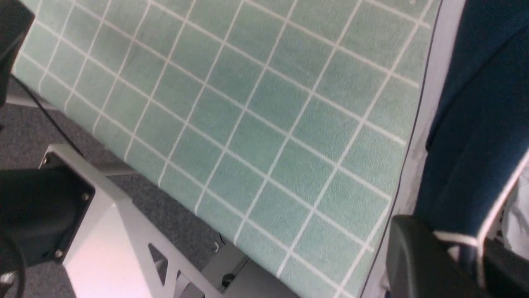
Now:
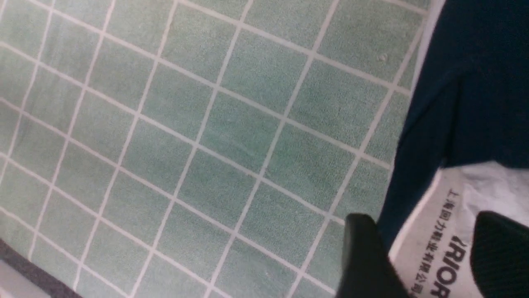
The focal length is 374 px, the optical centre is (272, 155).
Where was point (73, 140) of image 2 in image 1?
[171, 63]
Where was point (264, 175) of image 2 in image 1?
[318, 91]
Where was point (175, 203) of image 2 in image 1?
[245, 112]
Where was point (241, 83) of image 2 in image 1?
[307, 21]
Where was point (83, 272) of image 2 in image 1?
[168, 164]
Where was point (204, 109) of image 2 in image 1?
[277, 40]
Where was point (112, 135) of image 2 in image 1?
[202, 59]
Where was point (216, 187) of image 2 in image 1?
[279, 100]
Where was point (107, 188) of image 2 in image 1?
[194, 100]
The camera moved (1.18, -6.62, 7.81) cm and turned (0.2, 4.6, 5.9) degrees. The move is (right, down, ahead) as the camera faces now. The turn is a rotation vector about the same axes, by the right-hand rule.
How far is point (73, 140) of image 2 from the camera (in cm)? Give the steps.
In image 1: (171, 63)
Lens distortion: small
Corrected for the turn = (171, 63) rotated by (-0.2, -4.6, -5.9) degrees = (129, 75)
Disparity in y = 75 − 140 = -65 px
Pixels from centre = 75 − 155 = -80 px
Depth = (focal length × move down − pixels from centre × move ahead) / disparity = (374 × (-6.62) − (-80) × 7.81) / (-65) = (-2475.88 − (-624.8)) / (-65) = -1851.08 / (-65) = 28.5 cm
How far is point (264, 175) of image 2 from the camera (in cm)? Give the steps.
In image 1: (318, 91)
Lens distortion: small
Corrected for the turn = (318, 91) rotated by (-0.2, -4.6, -5.9) degrees = (281, 90)
Disparity in y = 90 − 175 = -85 px
Pixels from centre = 90 − 155 = -65 px
Depth = (focal length × move down − pixels from centre × move ahead) / disparity = (374 × (-6.62) − (-65) × 7.81) / (-85) = (-2475.88 − (-507.65)) / (-85) = -1968.23 / (-85) = 23.2 cm
